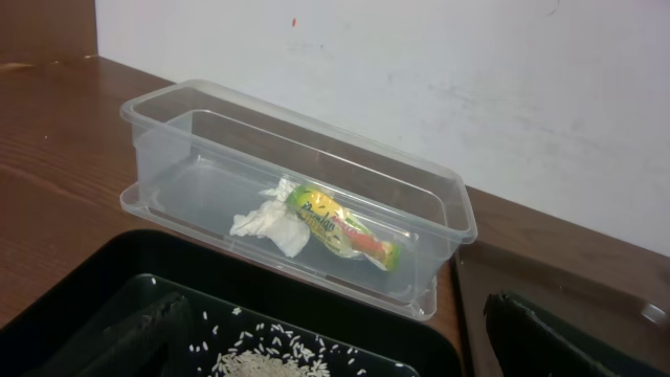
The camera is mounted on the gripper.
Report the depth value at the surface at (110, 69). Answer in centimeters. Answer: 60.5
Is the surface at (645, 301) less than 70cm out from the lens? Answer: Yes.
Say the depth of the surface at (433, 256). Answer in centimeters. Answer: 28.9
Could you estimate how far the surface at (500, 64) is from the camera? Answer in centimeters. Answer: 52.1
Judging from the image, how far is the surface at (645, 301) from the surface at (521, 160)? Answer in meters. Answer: 0.257
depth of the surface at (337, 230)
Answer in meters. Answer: 0.305
